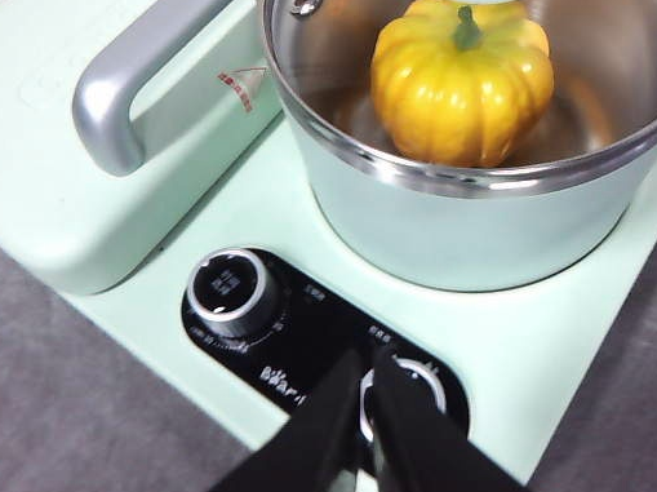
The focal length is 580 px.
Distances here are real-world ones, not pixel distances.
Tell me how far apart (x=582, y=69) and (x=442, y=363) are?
14.3 cm

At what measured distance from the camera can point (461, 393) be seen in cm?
22.5

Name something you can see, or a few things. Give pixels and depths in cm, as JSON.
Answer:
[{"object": "pumpkin", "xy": [460, 78], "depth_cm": 23.3}]

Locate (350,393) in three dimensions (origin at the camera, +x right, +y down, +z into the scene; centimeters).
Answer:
(0.4, 2.5, 10.1)

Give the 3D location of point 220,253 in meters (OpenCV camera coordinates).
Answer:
(-0.045, 0.003, 0.248)

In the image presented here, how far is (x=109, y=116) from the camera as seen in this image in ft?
0.779

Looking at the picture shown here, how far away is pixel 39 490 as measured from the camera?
292mm

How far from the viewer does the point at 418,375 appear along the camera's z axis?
213 millimetres

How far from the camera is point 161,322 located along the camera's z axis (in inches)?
10.26

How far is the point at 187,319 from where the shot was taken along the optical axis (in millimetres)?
256

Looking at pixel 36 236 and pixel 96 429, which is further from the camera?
pixel 96 429

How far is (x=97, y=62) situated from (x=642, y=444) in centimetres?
28.7

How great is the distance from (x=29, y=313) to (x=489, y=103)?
27.2 centimetres

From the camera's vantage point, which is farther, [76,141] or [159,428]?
[159,428]

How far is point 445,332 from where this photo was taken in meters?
0.240

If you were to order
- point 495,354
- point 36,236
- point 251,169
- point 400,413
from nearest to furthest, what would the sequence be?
point 400,413 < point 495,354 < point 36,236 < point 251,169

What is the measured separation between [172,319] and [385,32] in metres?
0.157

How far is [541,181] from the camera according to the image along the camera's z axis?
0.169m
